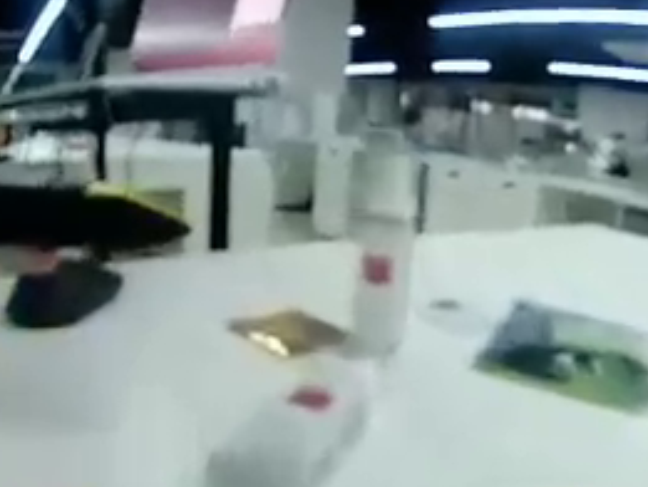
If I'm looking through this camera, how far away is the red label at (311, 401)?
189 millimeters.
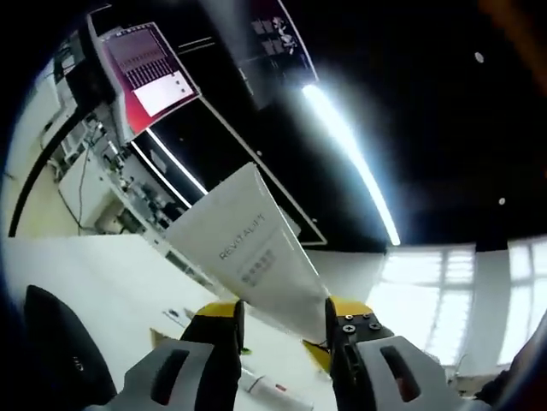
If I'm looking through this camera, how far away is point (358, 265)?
2927 millimeters.
